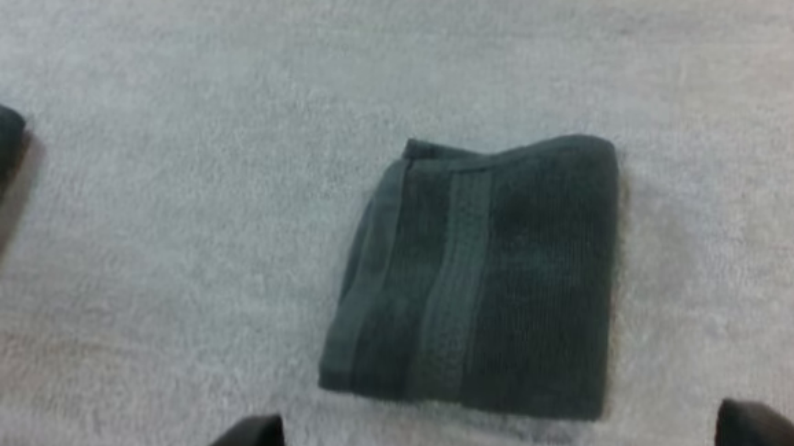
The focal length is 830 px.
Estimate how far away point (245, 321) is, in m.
0.484
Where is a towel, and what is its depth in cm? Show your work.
Location: (481, 292)
Edge pixels: (349, 251), (612, 282)
Apparent size = √((612 - 349)² + (282 - 251)²) = 265 px
Real size ≈ 15.3 cm
Distance = focal length × real size / apparent size = 830 × 15.3 / 265 = 47.9 cm
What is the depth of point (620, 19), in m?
0.501
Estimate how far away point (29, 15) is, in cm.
62.1
